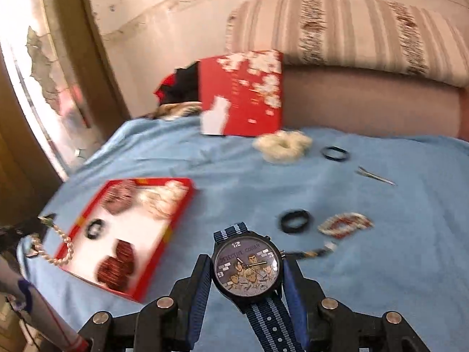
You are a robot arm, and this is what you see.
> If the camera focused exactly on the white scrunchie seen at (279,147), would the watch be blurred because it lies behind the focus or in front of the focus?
in front of the focus
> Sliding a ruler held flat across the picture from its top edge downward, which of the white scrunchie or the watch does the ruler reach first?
the white scrunchie
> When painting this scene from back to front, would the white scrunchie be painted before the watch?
yes
